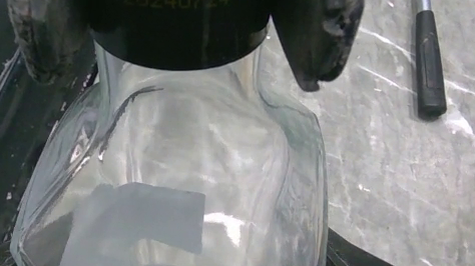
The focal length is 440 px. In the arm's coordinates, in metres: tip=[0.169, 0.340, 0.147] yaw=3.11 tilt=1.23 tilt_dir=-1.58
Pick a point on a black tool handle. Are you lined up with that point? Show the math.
Black tool handle: at (430, 67)
Going straight down, the gripper lands at: (183, 219)
Gap right in the picture ≈ 0.157 m
Gap up in the picture ≈ 0.135 m
Picture right, in the arm's axes = (cos(yaw), sin(yaw)) = (cos(3.11), sin(3.11)) = (-1.000, 0.032)
Picture up, in the arm's axes = (-sin(yaw), cos(yaw)) = (-0.032, -1.000)
Move = gap right × picture right + gap up × picture up = 0.157 × (-1.000, 0.032) + 0.135 × (-0.032, -1.000) = (-0.161, -0.130) m
Target = tip + move = (0.169, 0.340) + (-0.161, -0.130) = (0.008, 0.210) m
Distance to move = √((-0.161)² + (-0.130)²) = 0.207 m
Lined up (within 0.02 m)? 0.207 ≥ 0.02, so no
